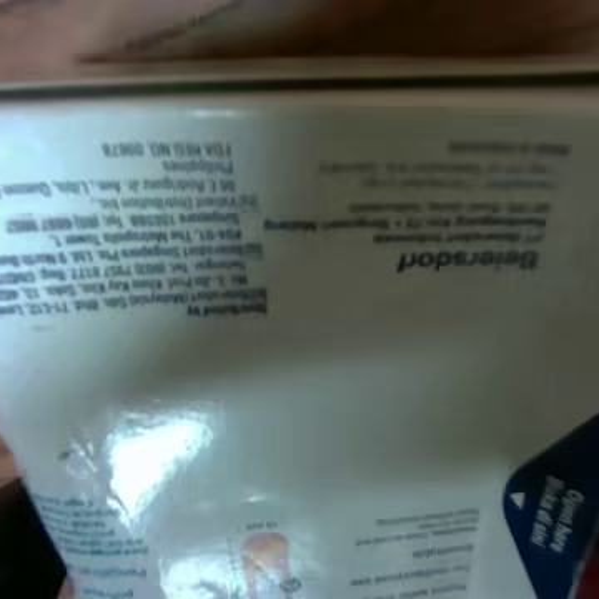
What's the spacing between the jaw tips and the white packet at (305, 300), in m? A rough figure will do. It's 0.05 m.
